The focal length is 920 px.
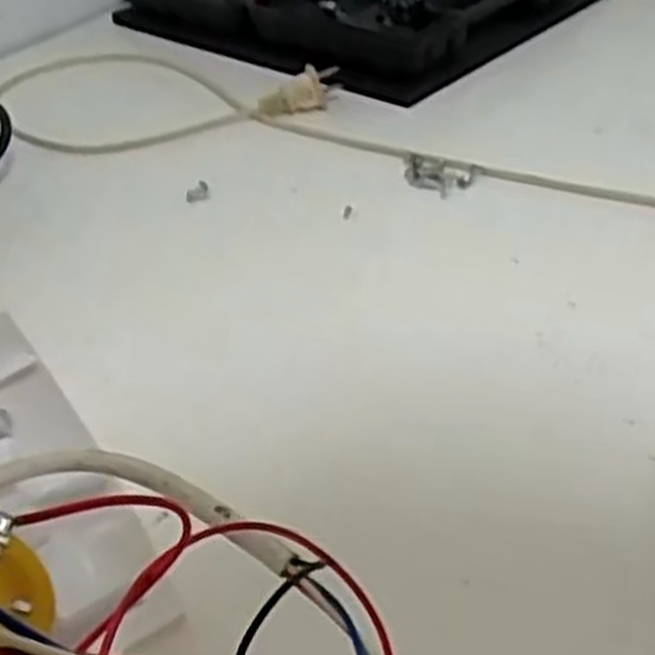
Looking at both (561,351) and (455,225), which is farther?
(455,225)

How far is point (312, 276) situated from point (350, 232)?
0.040 meters

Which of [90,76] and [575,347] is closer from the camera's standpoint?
[575,347]

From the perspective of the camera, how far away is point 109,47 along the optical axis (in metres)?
0.771

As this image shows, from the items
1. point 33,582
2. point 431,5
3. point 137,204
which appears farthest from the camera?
point 431,5

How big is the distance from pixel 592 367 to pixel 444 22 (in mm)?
334

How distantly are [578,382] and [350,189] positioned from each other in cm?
21.0

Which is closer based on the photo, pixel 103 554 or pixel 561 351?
pixel 103 554

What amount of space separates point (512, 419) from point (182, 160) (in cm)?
28.9

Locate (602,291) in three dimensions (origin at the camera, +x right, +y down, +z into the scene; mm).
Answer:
(123, -16, 408)

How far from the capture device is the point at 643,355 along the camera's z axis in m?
0.372

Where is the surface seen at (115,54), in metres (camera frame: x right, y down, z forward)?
(-0.170, -0.220, 0.740)

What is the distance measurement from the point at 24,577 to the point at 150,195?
0.414m

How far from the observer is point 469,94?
2.123 ft

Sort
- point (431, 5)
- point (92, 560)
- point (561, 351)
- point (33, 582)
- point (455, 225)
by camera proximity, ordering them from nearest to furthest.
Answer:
1. point (33, 582)
2. point (92, 560)
3. point (561, 351)
4. point (455, 225)
5. point (431, 5)

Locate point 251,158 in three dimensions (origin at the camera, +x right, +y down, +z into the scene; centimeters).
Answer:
(-4.6, -10.3, 56.0)

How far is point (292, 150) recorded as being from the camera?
0.562 metres

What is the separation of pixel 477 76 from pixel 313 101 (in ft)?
0.412

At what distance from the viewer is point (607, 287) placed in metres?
0.409

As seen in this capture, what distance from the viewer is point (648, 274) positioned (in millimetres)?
413

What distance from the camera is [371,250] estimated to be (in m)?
0.467

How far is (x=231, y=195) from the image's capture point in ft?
1.735

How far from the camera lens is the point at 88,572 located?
0.974 feet
